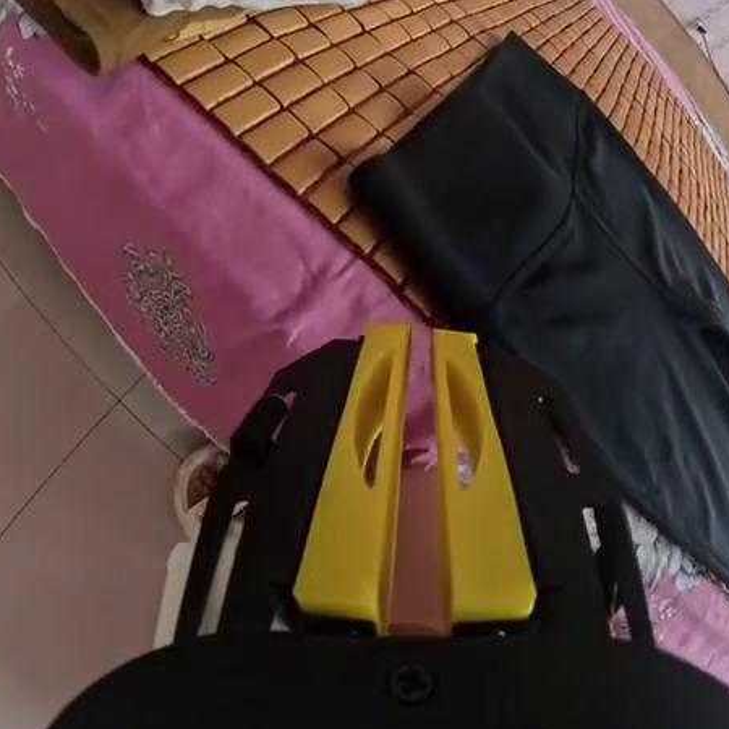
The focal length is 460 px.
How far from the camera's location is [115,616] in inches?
22.76

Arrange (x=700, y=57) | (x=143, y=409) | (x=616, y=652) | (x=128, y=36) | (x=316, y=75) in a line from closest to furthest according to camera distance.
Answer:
(x=616, y=652) < (x=128, y=36) < (x=316, y=75) < (x=143, y=409) < (x=700, y=57)

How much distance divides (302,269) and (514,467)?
19.2 cm

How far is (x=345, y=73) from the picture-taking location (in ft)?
0.927

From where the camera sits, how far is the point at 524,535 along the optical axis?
7.0cm

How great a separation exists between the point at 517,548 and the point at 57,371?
750 mm

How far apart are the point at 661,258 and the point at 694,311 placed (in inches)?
2.64

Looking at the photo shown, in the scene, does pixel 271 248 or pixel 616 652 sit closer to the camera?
pixel 616 652

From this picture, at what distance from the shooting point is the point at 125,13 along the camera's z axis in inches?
7.27

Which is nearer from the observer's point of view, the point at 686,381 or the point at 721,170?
the point at 686,381

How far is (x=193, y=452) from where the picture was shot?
0.686 m

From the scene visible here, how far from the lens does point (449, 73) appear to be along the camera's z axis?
13.10 inches

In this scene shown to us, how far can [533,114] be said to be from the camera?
36.0 cm

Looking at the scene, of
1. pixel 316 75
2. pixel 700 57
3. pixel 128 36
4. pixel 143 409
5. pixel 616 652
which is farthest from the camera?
pixel 700 57

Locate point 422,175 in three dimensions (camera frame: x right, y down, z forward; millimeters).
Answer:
(34, -118, 268)

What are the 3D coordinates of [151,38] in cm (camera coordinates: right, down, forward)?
(-12.7, -17.7, 20.1)

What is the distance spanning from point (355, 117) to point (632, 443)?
300 millimetres

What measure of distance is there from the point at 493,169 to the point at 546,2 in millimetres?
509

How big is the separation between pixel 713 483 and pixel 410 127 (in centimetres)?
40.1

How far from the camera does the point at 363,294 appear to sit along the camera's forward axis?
0.250 m

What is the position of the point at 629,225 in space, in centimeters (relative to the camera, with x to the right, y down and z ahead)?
(25.7, -13.3, 37.8)

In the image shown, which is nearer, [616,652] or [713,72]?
[616,652]

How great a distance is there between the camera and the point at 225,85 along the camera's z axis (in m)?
0.234
